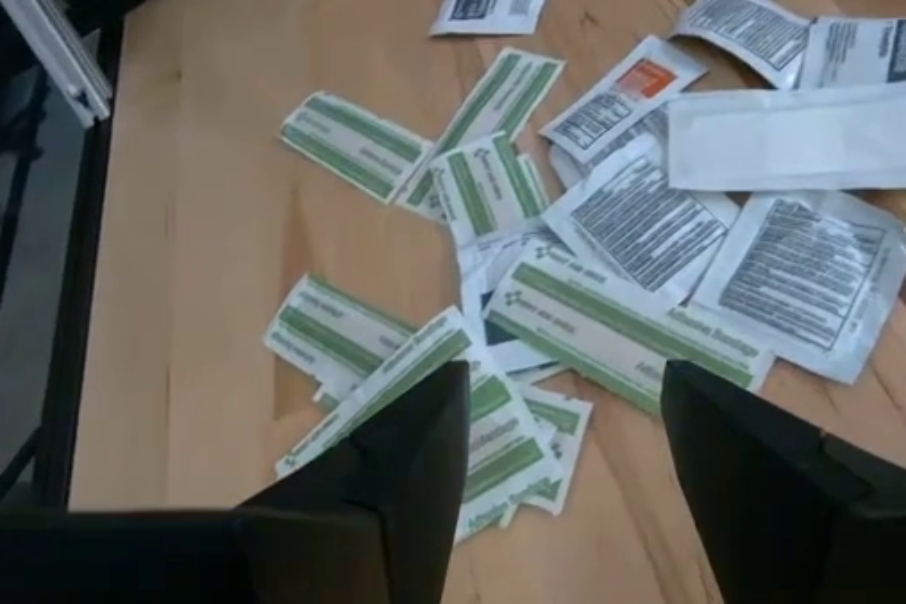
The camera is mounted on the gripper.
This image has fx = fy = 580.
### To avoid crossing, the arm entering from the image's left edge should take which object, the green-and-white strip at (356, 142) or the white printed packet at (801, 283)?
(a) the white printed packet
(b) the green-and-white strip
b

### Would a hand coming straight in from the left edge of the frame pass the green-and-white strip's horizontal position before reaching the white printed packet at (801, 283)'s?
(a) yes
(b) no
a

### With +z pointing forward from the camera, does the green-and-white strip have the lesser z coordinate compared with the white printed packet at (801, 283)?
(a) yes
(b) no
b

